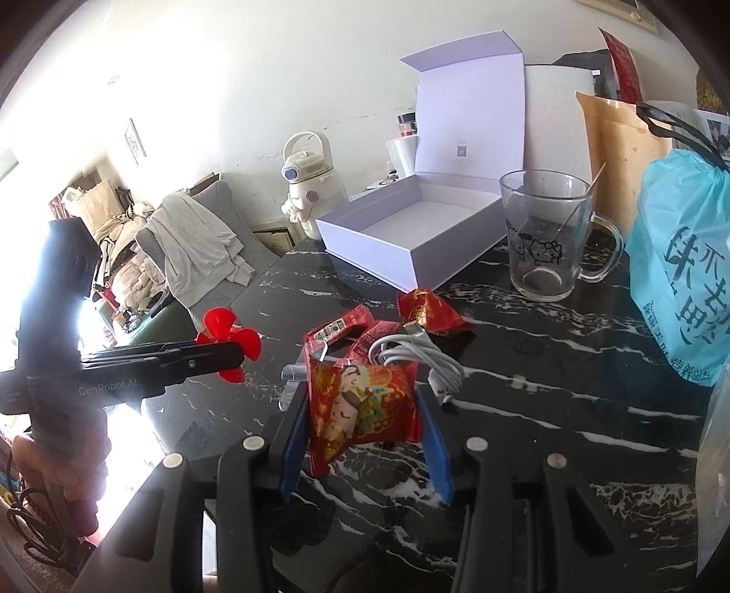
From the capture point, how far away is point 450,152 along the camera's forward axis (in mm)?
397

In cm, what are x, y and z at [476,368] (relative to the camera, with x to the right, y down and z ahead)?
(8.9, 4.2, 20.8)

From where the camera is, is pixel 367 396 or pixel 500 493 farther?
pixel 367 396

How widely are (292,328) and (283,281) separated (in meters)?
0.129

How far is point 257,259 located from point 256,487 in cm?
108.9

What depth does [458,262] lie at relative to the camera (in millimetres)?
300

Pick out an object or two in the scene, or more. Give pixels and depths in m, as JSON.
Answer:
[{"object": "red printed snack packet", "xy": [361, 406], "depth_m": 0.111}]

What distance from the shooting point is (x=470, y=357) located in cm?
21.7

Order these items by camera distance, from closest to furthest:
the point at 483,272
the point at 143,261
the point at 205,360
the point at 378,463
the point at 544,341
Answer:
the point at 205,360 < the point at 378,463 < the point at 544,341 < the point at 483,272 < the point at 143,261

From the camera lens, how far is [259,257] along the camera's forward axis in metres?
1.045

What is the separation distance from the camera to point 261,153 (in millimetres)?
873

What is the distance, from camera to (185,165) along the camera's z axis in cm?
115.0

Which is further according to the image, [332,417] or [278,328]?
[278,328]

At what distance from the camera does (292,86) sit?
0.626 meters

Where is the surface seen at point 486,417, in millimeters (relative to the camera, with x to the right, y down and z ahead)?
(86, 71, 175)

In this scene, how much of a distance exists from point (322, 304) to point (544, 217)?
25.8cm

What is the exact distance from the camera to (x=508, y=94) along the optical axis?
26.9cm

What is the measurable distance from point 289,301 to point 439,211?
0.289 m
